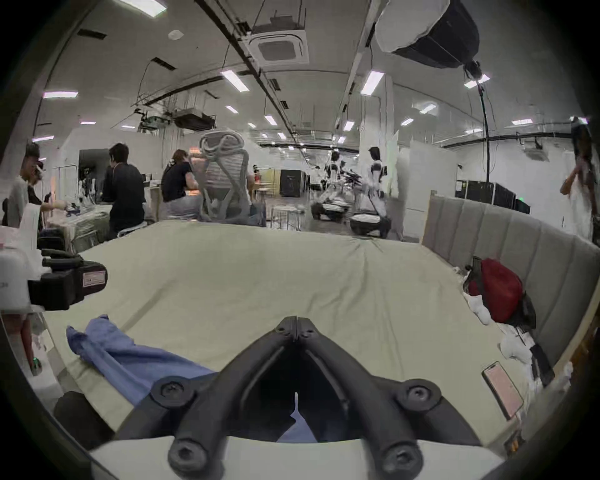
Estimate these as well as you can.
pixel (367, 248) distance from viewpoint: 89.2 cm.
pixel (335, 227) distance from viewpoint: 335.3 cm.
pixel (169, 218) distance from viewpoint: 148.7 cm.
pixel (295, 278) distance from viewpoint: 57.1 cm.
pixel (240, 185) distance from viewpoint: 125.9 cm.
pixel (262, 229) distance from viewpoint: 109.4 cm.
